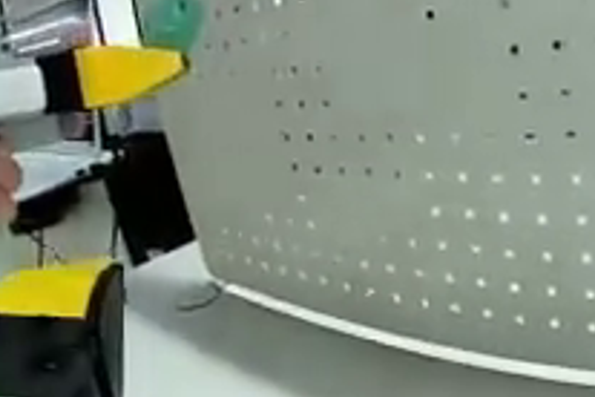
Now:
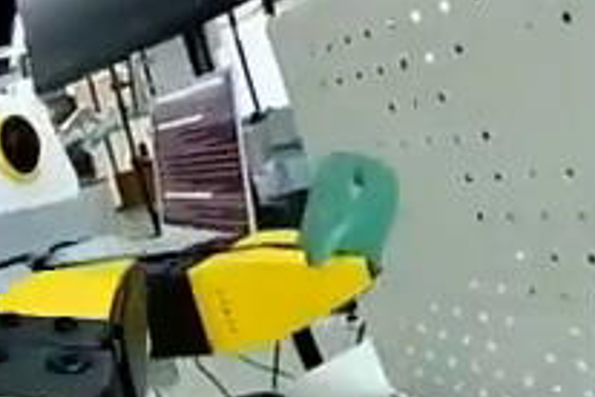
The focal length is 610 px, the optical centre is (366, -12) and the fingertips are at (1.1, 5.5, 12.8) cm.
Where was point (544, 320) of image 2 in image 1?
[349, 222]
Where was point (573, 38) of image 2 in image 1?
out of view
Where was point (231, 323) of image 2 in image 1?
[95, 84]
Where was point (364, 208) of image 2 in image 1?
[182, 23]
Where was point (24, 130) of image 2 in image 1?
out of view
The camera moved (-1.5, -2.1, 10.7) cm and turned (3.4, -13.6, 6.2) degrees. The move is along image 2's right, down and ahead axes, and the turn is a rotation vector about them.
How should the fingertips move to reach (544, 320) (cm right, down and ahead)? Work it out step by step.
In image 1: (349, 222)
Lens distortion: too large to triangulate
Estimated depth ≈ 31.8 cm
Right of the camera ≈ 10.8 cm
Down from the camera ≈ 20.1 cm
Offset = (right, down, depth) - fingertips = (10.8, 20.1, 31.8) - (1.1, 5.5, 12.8) = (9.7, 14.6, 19.0) cm
If I closed now, would that point be between the fingertips? no
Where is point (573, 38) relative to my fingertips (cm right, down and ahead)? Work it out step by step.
In image 1: out of view, so can't triangulate
Estimated depth ≈ 27.9 cm
Right of the camera ≈ 9.9 cm
Down from the camera ≈ 2.4 cm
Offset = (right, down, depth) - fingertips = (9.9, 2.4, 27.9) - (1.1, 5.5, 12.8) = (8.8, -3.1, 15.1) cm
If I closed now, would that point be between the fingertips? no
